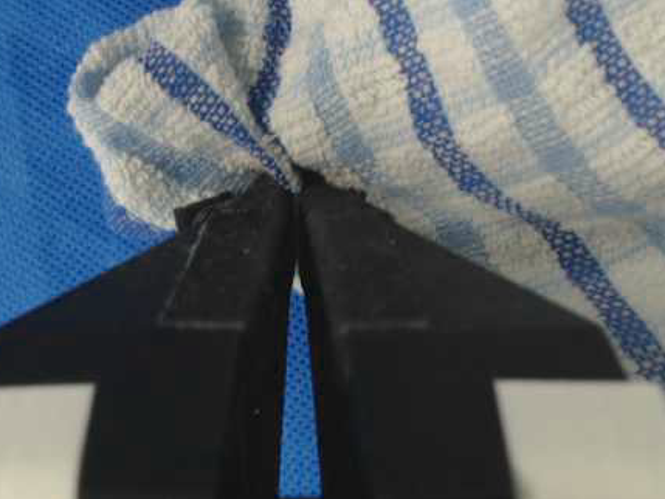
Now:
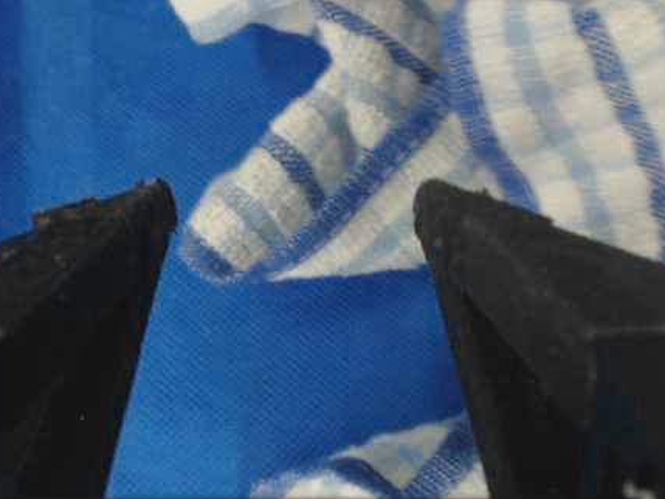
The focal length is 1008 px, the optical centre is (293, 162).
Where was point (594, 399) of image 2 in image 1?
on the gripper
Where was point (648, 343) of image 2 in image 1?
on the gripper
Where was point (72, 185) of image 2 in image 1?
hidden
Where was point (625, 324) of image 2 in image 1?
on the gripper
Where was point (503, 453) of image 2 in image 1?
on the gripper
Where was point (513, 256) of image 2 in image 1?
on the gripper
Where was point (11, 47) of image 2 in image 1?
out of view
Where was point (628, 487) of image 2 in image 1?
on the gripper
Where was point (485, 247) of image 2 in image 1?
on the gripper
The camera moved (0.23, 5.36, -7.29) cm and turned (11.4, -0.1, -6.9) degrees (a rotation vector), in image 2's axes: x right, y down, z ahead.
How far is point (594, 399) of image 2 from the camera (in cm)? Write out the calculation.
Match in image 1: it moves with the camera, so can't triangulate
Estimated depth ≈ 8.6 cm
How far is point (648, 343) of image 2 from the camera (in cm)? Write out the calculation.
Match in image 1: it moves with the camera, so can't triangulate
Estimated depth ≈ 8.5 cm
